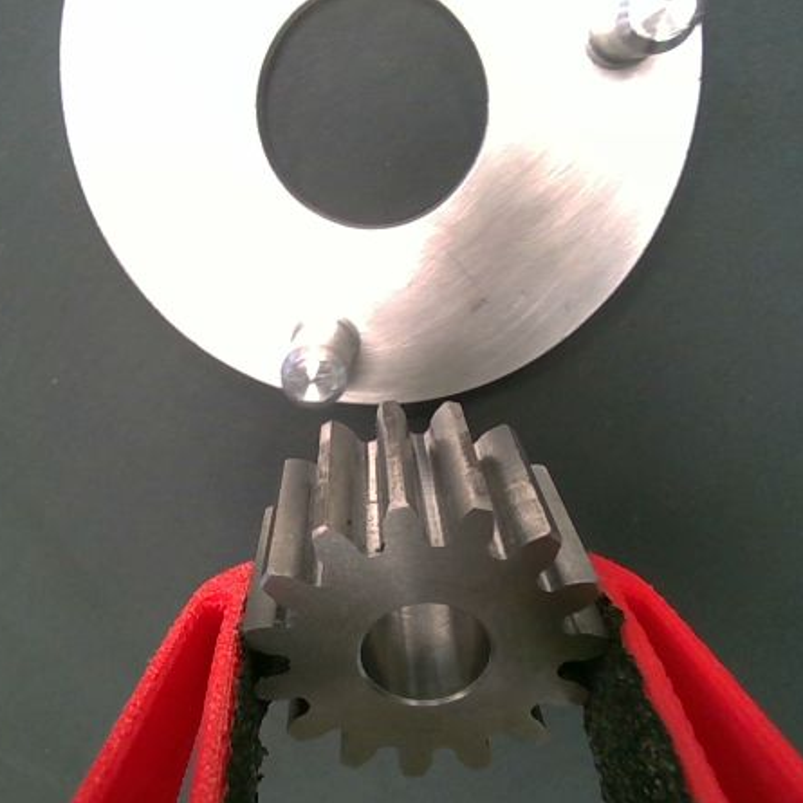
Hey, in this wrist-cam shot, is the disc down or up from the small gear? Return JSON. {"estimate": "up"}
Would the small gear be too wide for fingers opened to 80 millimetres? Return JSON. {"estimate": false}
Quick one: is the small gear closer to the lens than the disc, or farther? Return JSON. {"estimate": "closer"}
